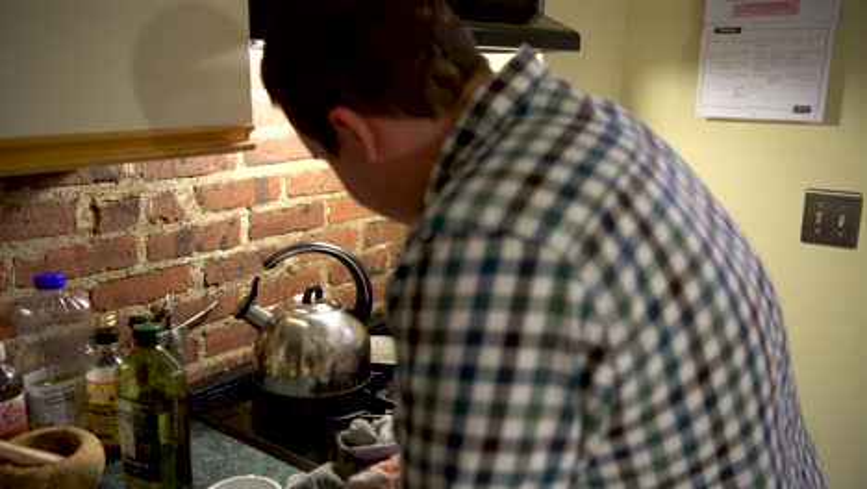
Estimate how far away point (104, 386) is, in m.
1.127
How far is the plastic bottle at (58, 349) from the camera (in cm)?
116.7
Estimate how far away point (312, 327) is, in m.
1.238
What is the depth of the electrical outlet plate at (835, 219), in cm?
167.2
